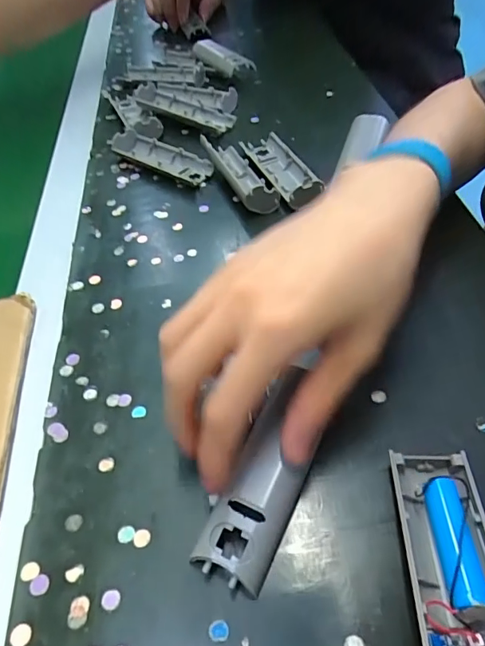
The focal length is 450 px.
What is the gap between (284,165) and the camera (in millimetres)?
393

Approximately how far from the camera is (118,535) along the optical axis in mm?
215

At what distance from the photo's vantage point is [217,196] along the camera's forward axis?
377 millimetres

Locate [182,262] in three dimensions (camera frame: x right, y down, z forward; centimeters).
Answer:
(-4.5, -4.5, 33.4)

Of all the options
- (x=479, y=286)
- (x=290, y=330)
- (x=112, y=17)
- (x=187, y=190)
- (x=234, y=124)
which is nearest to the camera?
(x=290, y=330)

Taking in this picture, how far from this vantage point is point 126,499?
225 millimetres

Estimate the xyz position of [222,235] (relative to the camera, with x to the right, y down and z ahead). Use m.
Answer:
(-0.016, -0.067, 0.347)

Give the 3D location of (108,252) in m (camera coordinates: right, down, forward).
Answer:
(-0.104, -0.055, 0.349)

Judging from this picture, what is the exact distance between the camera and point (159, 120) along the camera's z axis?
1.462 ft

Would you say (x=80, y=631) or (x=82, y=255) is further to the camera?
(x=82, y=255)

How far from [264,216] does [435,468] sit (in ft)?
0.734

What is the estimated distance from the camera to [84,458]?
24.1 cm

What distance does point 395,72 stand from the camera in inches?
28.36

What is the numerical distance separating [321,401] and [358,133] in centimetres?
28.5

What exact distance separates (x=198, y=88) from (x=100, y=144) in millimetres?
129

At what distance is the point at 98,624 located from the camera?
0.192 metres

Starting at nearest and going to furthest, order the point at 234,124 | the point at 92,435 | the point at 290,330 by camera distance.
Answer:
the point at 290,330 < the point at 92,435 < the point at 234,124

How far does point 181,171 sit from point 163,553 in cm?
31.1

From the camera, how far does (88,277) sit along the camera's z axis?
33.0 cm

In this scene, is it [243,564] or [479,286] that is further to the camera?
[479,286]

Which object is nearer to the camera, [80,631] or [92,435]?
[80,631]

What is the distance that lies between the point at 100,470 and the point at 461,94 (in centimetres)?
32.5

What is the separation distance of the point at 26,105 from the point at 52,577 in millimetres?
831
